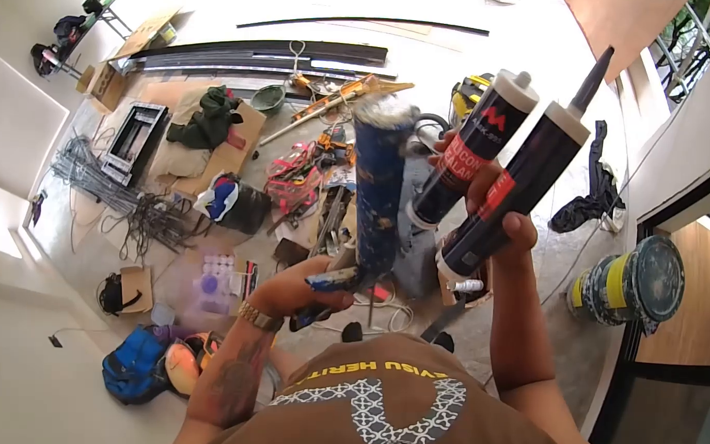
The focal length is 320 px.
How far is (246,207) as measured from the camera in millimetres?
1655

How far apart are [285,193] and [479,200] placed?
143.3 centimetres

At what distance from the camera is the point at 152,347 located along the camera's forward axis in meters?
1.35

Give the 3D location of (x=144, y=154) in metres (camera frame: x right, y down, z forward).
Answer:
(-1.508, -0.496, 1.887)

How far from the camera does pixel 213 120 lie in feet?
4.79

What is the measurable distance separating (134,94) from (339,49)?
6.838ft

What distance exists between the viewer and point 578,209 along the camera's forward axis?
1.40 metres

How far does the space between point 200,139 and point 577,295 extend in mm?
2045

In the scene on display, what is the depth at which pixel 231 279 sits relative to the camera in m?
1.32

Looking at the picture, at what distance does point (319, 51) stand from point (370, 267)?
82.83 inches

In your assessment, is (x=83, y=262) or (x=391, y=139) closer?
(x=391, y=139)

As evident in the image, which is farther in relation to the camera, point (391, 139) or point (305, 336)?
point (305, 336)

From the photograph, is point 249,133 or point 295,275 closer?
point 295,275

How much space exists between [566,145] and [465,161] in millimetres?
108

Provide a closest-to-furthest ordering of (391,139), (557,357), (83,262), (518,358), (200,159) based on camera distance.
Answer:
(391,139) → (518,358) → (557,357) → (200,159) → (83,262)

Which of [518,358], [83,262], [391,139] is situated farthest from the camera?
[83,262]

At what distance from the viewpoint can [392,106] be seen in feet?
5.39

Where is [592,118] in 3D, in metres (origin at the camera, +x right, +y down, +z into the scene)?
(1.633, -0.693, 1.626)

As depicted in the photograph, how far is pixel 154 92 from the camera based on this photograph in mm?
2245

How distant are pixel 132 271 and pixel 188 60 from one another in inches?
78.30

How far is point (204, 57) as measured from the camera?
232.9 cm

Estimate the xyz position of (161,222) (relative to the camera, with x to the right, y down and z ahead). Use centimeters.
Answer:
(-128.1, 0.2, 183.1)

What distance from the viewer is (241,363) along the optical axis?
38.9 cm
